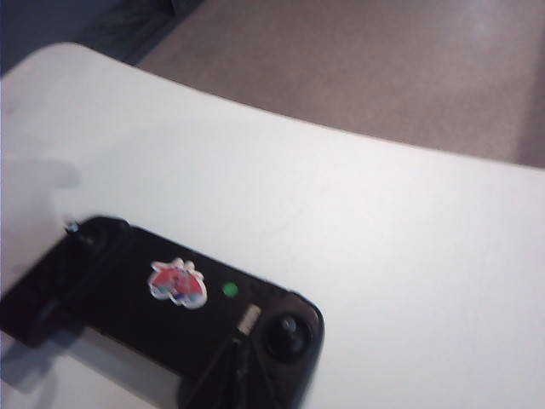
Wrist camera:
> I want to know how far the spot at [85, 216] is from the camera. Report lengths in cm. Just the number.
35.3
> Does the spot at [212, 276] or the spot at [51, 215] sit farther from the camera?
spot at [51, 215]
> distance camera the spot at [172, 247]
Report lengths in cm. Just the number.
30.1
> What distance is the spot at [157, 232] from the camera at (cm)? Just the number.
33.8
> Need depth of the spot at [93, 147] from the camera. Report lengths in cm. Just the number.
40.0
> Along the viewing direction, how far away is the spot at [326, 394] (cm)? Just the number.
25.8
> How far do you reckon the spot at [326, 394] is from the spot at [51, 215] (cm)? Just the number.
28.3
